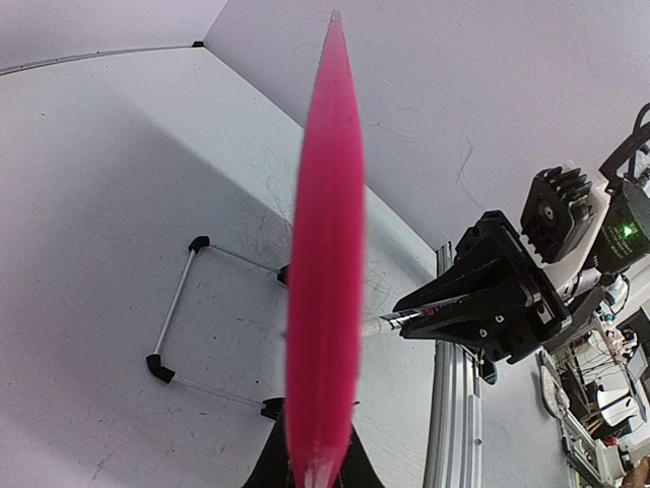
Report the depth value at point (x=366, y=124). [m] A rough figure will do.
0.69

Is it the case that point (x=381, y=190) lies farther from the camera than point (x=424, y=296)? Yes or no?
yes

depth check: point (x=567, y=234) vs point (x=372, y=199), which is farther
point (x=372, y=199)

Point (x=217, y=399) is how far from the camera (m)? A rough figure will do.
0.25

